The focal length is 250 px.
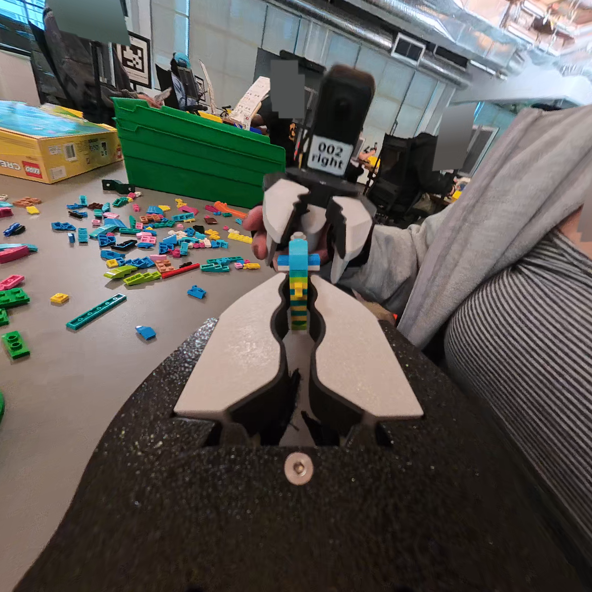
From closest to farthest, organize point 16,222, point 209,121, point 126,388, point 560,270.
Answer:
point 126,388 < point 560,270 < point 16,222 < point 209,121

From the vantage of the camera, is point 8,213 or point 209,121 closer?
point 8,213

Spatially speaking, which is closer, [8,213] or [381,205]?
[8,213]

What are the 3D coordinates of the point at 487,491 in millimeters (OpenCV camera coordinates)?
(38, 39, 50)

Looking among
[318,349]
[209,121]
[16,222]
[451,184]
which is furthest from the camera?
[451,184]

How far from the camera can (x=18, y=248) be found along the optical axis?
0.761 ft

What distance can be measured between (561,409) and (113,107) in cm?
217.3

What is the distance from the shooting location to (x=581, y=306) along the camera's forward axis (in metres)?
0.162

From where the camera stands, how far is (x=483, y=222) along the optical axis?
0.763 ft

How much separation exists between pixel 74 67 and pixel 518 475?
231.6 centimetres

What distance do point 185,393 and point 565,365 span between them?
0.219m

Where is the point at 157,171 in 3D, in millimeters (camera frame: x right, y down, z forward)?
(-253, -226, 452)

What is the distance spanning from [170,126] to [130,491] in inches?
20.38

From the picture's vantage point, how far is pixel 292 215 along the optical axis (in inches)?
5.93

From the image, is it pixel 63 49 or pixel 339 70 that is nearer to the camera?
pixel 339 70

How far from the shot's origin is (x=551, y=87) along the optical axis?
13.237 ft

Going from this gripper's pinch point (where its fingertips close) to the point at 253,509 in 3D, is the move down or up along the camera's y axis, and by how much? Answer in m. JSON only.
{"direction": "down", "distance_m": 0.047}

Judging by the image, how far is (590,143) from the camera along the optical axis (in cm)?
18.2

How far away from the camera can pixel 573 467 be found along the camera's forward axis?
143mm

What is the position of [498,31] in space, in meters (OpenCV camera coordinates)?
(3.056, -3.985, 3.744)

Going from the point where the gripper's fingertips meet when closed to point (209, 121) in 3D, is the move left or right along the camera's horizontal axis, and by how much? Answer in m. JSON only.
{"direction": "left", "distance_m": 0.203}

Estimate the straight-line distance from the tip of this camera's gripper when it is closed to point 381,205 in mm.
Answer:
2872

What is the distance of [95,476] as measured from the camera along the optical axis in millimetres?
51

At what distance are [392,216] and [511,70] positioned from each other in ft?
15.325

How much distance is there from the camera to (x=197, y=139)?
432 millimetres

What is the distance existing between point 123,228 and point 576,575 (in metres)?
0.487

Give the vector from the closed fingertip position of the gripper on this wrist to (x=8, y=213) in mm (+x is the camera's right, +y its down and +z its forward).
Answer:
(-327, -84, 138)
